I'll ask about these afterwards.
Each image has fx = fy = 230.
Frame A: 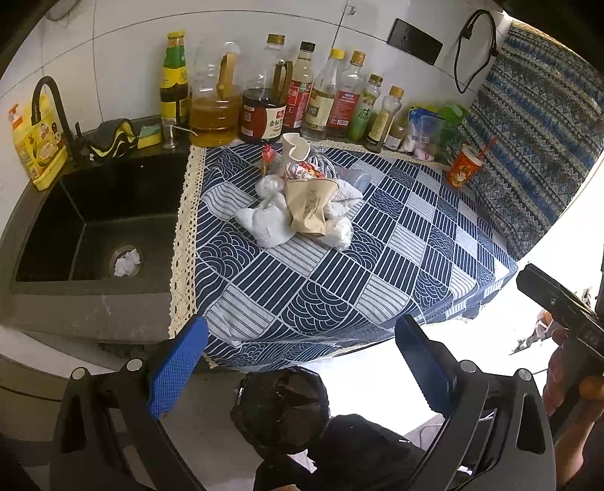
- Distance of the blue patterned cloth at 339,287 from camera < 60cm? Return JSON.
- {"estimate": true}
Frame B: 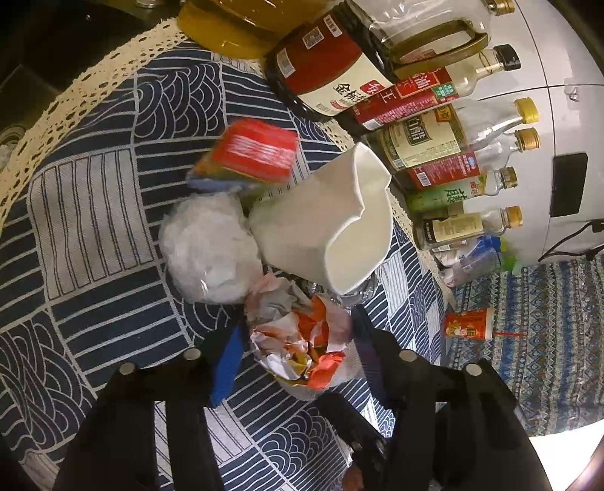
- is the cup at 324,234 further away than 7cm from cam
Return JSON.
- {"estimate": true}
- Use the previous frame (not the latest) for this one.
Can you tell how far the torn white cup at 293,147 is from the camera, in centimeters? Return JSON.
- {"estimate_cm": 37.2}
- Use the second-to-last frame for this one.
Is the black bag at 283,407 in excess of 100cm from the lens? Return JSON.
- {"estimate": false}
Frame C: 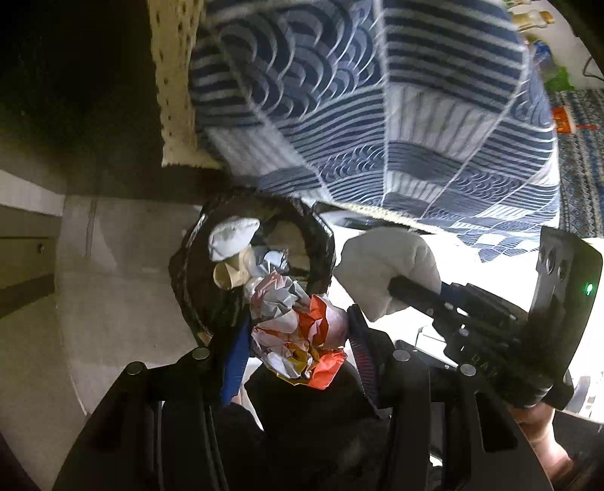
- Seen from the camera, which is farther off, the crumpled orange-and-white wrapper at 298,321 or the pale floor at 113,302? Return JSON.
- {"estimate": "pale floor"}
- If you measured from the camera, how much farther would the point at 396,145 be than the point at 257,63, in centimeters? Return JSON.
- {"estimate_cm": 10.7}
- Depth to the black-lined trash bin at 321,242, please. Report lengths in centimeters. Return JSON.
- {"estimate_cm": 38.6}
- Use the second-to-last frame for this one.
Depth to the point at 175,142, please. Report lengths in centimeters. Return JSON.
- {"estimate_cm": 12.1}
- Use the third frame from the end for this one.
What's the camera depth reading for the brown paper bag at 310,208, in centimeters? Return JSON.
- {"estimate_cm": 30.6}
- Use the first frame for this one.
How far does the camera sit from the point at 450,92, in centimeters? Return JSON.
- {"estimate_cm": 50.8}
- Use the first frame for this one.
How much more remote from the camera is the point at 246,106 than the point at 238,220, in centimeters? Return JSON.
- {"estimate_cm": 9.8}
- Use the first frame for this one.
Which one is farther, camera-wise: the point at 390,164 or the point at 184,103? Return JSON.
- {"estimate": "point at 390,164"}
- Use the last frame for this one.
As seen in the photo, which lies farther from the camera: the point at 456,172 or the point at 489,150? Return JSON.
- {"estimate": "point at 456,172"}
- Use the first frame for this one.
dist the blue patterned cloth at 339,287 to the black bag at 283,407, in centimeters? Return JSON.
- {"estimate_cm": 47.8}
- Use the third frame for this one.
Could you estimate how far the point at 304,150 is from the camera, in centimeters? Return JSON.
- {"estimate_cm": 16.4}
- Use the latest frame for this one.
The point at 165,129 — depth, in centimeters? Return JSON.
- {"estimate_cm": 17.3}
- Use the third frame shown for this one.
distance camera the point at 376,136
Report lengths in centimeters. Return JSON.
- {"estimate_cm": 16.5}
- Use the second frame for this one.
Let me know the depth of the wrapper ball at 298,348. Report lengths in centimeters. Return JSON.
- {"estimate_cm": 9.5}
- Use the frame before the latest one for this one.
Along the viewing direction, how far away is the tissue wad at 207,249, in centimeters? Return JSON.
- {"estimate_cm": 9.6}
